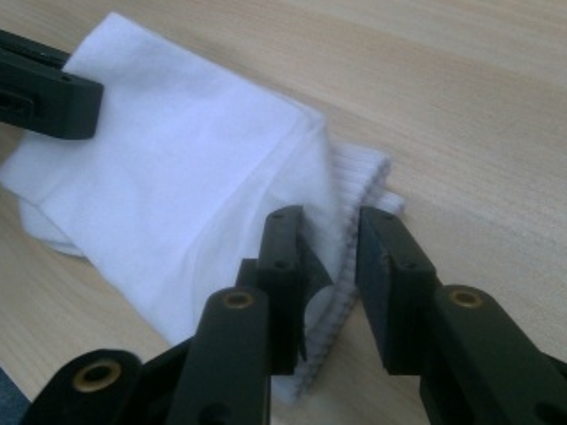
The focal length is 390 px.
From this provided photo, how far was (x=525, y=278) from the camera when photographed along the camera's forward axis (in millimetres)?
110

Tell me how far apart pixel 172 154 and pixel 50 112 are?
0.05 m

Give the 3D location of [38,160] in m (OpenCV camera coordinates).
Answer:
(-0.103, -0.022, 0.163)

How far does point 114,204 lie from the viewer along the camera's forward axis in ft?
0.47

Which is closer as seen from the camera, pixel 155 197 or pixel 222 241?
pixel 222 241

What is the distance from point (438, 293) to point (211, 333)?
0.04 m

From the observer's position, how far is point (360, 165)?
0.348ft

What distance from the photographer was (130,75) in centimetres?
14.6

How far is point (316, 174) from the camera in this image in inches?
3.96

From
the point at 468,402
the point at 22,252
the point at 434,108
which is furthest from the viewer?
the point at 22,252

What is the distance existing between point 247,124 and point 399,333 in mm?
79

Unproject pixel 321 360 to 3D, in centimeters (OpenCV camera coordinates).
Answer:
(1.2, 4.6, 11.9)

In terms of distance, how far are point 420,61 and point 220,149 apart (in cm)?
7.8

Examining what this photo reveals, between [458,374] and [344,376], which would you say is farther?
[344,376]

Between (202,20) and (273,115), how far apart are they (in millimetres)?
86

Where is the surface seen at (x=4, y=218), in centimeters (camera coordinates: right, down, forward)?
(-13.3, 0.3, 18.6)

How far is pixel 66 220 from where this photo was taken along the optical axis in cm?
15.1

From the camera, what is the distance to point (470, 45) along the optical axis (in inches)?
5.16

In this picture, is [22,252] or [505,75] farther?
[22,252]

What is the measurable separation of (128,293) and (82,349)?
0.05 meters

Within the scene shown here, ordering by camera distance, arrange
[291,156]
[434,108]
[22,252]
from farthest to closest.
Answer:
[22,252], [434,108], [291,156]

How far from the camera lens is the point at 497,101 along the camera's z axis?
124mm

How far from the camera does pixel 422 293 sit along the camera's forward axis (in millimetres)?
71
